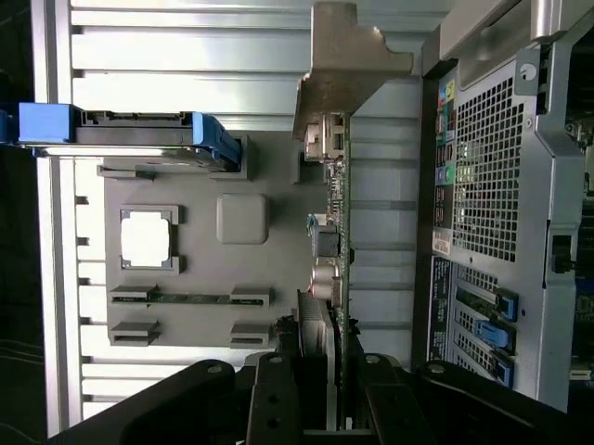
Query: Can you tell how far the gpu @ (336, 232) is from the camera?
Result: It's roughly 13.8 cm from the lens.
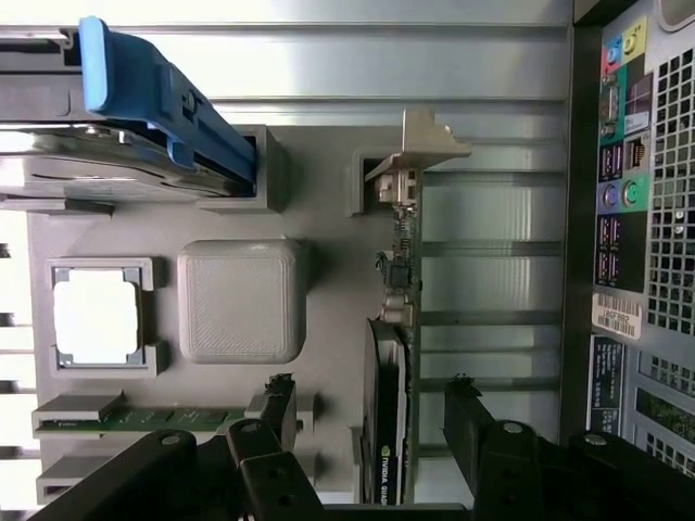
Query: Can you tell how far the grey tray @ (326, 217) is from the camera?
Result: It's roughly 23.5 cm from the lens.
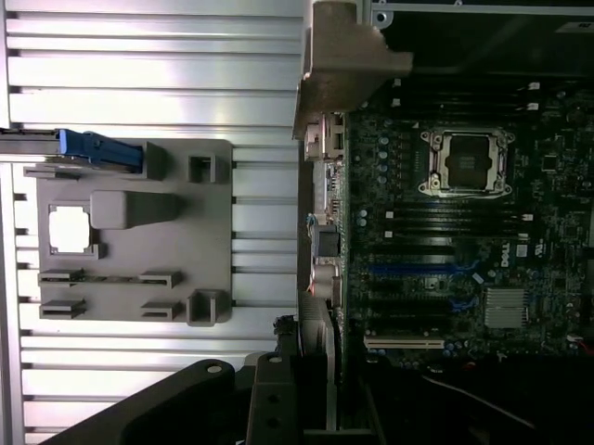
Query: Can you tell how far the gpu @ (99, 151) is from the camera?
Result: It's roughly 28.6 cm from the lens.
